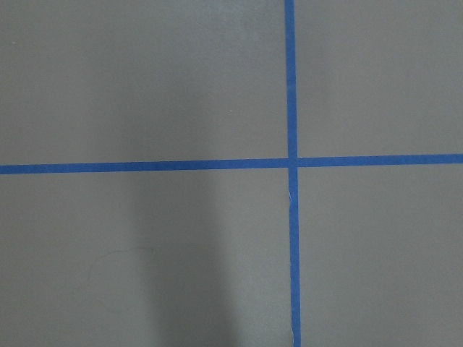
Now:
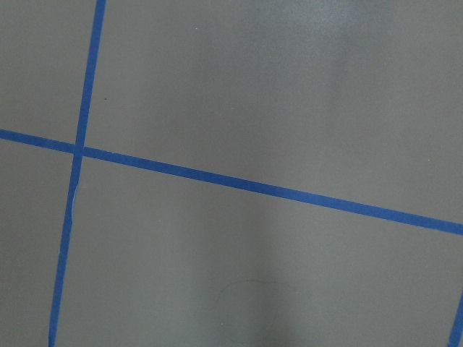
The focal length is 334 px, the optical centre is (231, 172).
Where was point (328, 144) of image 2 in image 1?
[149, 117]
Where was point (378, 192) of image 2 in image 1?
[200, 148]
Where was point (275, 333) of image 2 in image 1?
[147, 295]
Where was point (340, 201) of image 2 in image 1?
[171, 163]
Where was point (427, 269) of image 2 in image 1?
[257, 204]
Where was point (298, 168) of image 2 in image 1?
[130, 142]
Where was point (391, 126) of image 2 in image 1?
[196, 89]
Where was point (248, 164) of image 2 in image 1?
[87, 149]
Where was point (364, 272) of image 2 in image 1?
[207, 220]
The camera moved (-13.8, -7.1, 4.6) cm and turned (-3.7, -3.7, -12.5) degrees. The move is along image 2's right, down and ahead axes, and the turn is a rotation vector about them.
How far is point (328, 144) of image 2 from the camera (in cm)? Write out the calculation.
Match in image 1: (149, 117)
Lens distortion: small
Without the rotation = (149, 117) rotated by (3.7, 3.7, 12.5) degrees = (187, 81)
Shift in x = 187 - 328 = -141 px
Pixels from centre = 187 - 231 = -44 px
Depth = (focal length * move right - pixels from centre * move ahead) / shift = (334 * (-13.8) - (-44) * 4.6) / (-141) = (-4609.2 - (-202.4)) / (-141) = -4406.8 / (-141) = 31.3 cm
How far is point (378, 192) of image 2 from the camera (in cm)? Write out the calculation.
Match in image 1: (200, 148)
Lens distortion: small
Without the rotation = (200, 148) rotated by (3.7, 3.7, 12.5) degrees = (230, 123)
Shift in x = 230 - 378 = -148 px
Pixels from centre = 230 - 231 = -1 px
Depth = (focal length * move right - pixels from centre * move ahead) / shift = (334 * (-13.8) - (-1) * 4.6) / (-148) = (-4609.2 - (-4.6)) / (-148) = -4604.6 / (-148) = 31.1 cm
